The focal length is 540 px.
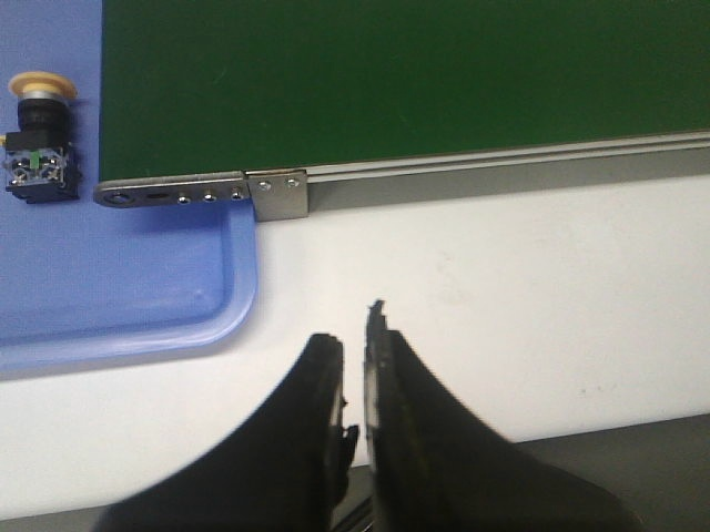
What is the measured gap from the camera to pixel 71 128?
36.5 cm

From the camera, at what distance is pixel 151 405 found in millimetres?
309

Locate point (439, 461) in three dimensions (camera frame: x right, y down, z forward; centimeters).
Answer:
(1.0, 2.6, 6.4)

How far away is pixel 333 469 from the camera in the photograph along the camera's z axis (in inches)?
3.44

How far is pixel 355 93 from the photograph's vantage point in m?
0.32

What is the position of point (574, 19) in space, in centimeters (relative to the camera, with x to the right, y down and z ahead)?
(13.8, -14.1, 34.8)

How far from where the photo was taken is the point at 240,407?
314 millimetres

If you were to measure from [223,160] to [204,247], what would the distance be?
7.3 cm

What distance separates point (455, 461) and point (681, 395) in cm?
34.8

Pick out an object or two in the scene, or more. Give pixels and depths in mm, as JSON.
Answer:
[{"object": "metal bracket", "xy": [201, 194], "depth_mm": 302}, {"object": "blue tray", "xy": [134, 288], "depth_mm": 336}, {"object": "green belt", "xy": [399, 83], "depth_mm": 325}, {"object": "button", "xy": [39, 137], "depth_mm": 328}]

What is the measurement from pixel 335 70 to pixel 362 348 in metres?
0.17

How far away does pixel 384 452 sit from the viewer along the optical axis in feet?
0.29

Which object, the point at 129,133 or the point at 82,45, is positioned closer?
the point at 129,133

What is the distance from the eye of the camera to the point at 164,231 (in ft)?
1.14

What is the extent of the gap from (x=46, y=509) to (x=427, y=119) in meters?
0.30

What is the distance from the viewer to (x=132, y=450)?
0.985ft
